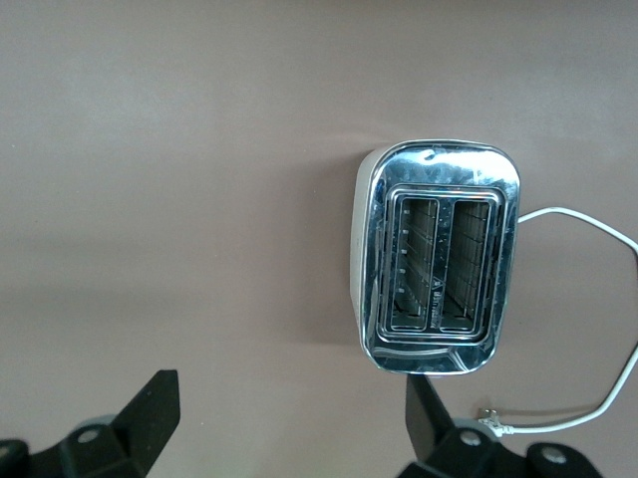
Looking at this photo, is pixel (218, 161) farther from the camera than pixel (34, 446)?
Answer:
No
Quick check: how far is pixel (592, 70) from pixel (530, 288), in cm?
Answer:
Approx. 31.7cm
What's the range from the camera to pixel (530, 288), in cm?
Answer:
Approx. 58.3cm
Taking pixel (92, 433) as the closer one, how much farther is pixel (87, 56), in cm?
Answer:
Approx. 41.2cm
